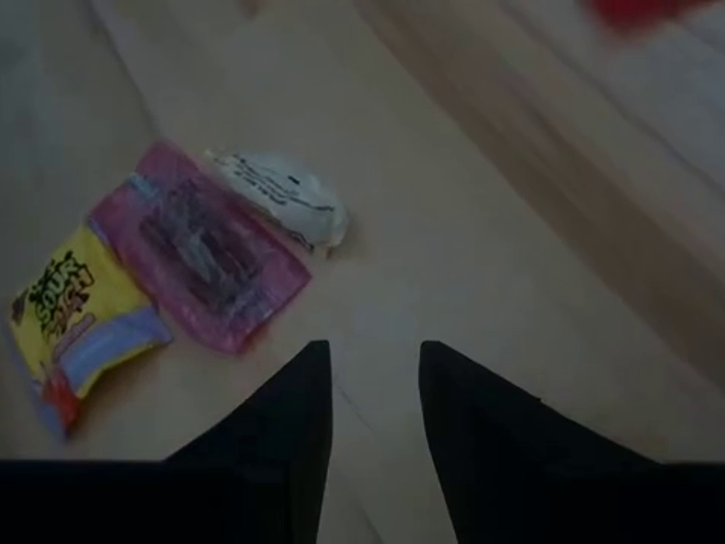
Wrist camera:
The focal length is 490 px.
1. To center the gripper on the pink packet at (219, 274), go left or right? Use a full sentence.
Aligning the TCP with the pink packet at (219, 274) requires a shift to the left.
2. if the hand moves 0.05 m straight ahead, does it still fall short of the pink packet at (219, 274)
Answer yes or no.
yes
